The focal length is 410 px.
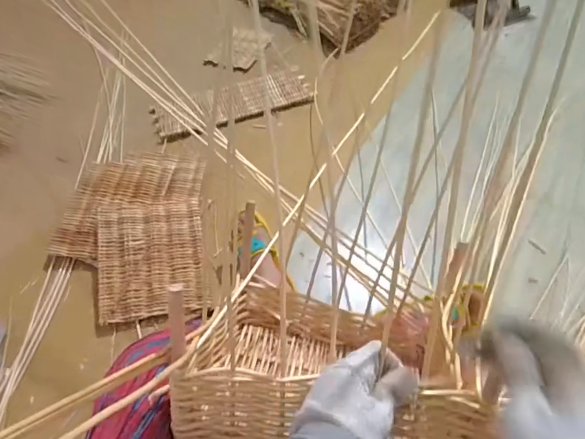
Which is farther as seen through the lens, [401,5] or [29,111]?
[401,5]

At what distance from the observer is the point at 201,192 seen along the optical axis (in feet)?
3.643

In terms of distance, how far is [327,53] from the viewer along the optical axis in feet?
5.146

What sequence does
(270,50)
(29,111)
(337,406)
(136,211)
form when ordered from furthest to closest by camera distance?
(270,50)
(29,111)
(136,211)
(337,406)

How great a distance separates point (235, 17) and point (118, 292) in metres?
1.349

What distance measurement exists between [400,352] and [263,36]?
144.8 centimetres

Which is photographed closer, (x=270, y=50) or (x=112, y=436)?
(x=112, y=436)

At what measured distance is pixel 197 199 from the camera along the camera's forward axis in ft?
3.598

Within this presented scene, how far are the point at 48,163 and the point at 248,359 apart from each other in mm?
1067

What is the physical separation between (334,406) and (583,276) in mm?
919

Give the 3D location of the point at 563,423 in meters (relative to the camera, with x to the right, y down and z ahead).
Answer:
(0.179, 0.135, 0.275)

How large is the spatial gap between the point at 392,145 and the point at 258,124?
0.438 meters

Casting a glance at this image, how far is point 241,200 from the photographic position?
1.077 m

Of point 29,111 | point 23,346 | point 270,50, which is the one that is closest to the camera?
point 23,346

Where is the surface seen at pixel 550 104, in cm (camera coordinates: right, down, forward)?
(88.7, -39.4, 142.7)

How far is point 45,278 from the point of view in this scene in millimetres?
1005

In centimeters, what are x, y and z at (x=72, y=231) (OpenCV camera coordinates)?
(-55.6, 3.0, 105.1)

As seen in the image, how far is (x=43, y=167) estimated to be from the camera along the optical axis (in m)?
1.308

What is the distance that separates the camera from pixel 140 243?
1011mm

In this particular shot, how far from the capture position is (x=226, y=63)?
1.562 m

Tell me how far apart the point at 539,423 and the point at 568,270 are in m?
0.884

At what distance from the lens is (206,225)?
1.054 m

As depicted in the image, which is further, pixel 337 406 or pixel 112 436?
pixel 112 436
